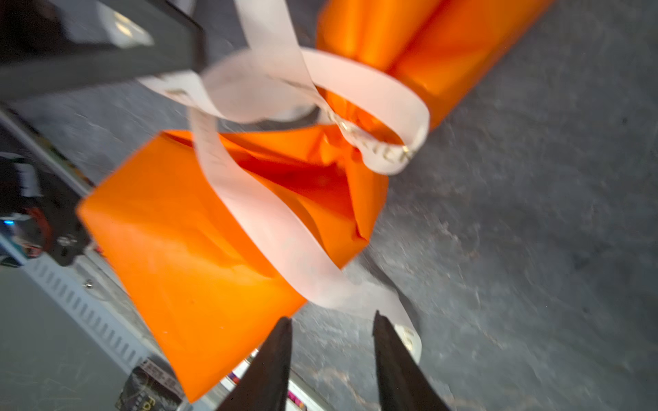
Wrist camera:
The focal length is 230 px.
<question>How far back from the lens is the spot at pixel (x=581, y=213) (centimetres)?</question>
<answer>18.4</answer>
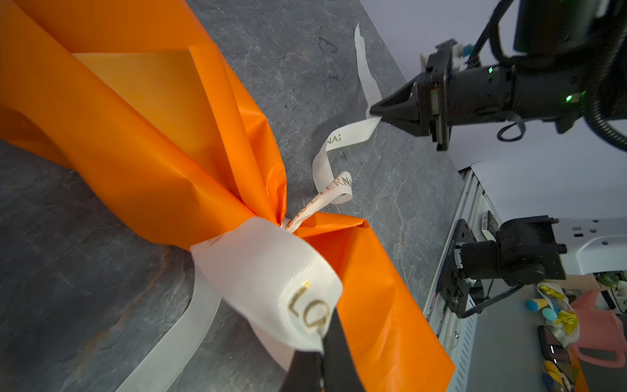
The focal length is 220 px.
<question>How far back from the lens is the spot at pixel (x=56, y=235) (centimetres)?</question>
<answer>14.6</answer>
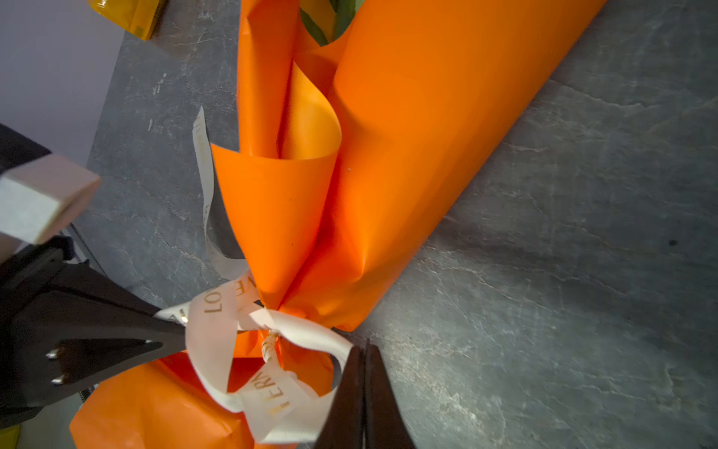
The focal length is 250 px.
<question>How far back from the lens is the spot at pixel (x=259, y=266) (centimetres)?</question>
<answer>13.0</answer>
